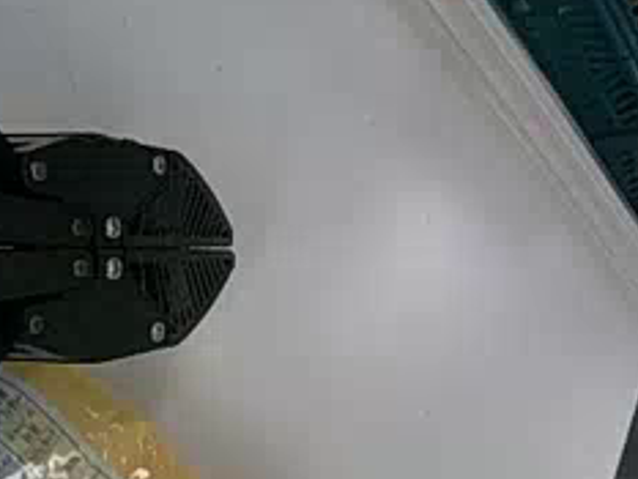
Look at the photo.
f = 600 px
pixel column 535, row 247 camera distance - 14.8 inches
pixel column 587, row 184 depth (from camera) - 14.4 inches
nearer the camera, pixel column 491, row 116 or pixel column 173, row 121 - Pixel column 173, row 121
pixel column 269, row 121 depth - 10.7 inches
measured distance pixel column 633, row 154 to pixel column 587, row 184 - 2.2 inches
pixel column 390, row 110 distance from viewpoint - 12.2 inches
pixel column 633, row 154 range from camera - 15.3 inches
